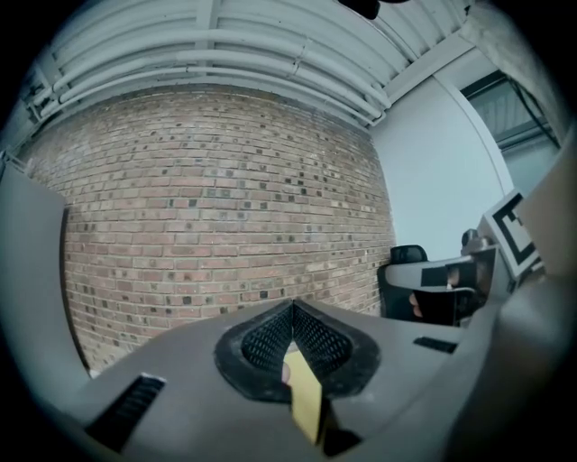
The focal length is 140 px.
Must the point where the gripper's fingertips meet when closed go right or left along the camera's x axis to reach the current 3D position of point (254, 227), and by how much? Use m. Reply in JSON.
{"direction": "left", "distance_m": 0.191}

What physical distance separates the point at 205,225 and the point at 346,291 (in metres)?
0.955

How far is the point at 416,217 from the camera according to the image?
994mm

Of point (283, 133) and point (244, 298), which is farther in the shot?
point (283, 133)

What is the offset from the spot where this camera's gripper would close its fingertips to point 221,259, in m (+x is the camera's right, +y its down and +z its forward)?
(-0.338, 0.079, 0.495)

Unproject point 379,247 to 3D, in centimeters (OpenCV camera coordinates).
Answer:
(77.0, 13.6, 104.8)

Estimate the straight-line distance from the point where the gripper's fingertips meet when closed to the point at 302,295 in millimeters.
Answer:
699

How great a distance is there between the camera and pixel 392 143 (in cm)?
111.4

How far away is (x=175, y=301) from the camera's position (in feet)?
1.594

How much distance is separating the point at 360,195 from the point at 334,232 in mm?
452

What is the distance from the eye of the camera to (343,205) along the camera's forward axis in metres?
0.945

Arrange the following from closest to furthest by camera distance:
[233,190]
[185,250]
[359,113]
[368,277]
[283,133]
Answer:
[185,250] → [233,190] → [283,133] → [368,277] → [359,113]

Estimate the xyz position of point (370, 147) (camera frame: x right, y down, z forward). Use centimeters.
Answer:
(92.1, -97.4, 127.9)

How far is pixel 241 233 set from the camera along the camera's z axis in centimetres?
65.8

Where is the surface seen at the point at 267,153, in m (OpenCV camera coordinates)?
(-0.142, -0.489, 0.773)

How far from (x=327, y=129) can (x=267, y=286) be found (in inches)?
53.12

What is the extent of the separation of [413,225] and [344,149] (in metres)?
0.960

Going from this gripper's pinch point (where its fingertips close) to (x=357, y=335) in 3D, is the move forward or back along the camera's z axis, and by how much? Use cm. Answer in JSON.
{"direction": "back", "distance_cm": 5.6}

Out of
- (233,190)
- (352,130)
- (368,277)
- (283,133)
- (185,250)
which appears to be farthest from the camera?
(352,130)

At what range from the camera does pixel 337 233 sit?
88.9 cm

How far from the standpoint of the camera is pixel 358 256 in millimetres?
936

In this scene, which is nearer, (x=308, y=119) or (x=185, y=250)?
(x=185, y=250)

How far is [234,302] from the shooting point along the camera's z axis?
597 millimetres

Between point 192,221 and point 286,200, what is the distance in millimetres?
511

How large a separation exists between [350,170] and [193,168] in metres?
1.141

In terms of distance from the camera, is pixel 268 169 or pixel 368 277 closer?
pixel 268 169

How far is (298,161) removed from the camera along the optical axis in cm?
85.3
